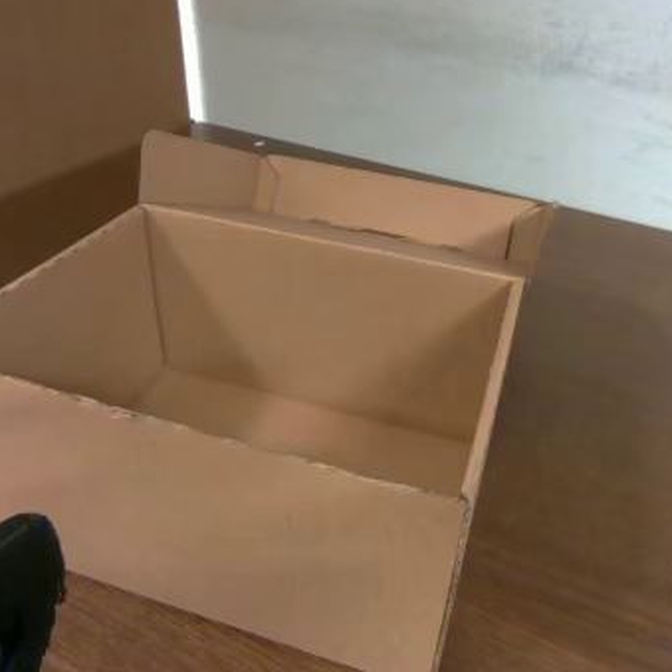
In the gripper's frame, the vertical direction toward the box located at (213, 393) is down.
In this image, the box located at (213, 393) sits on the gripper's left.
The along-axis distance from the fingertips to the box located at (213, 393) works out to 9 inches.
